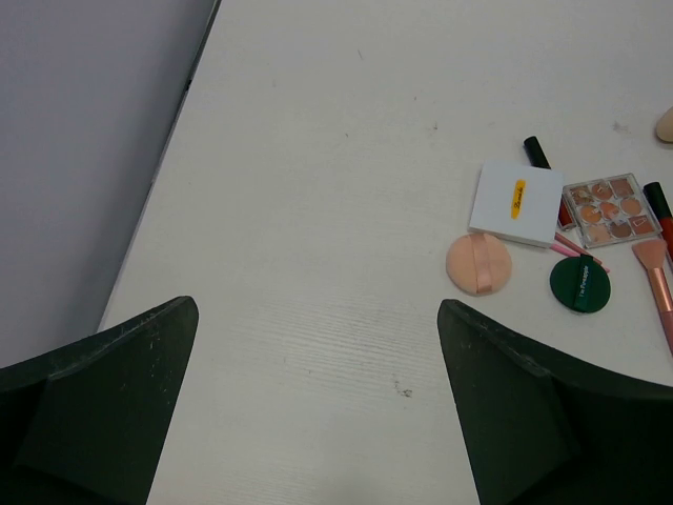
Cutting the photo along a vertical line between the palette and the round peach compact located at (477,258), which half, right or left, would the palette end up in? Answer: right
Coming at the palette from the side opposite the round peach compact: is that the right or left in the camera image? Answer: right
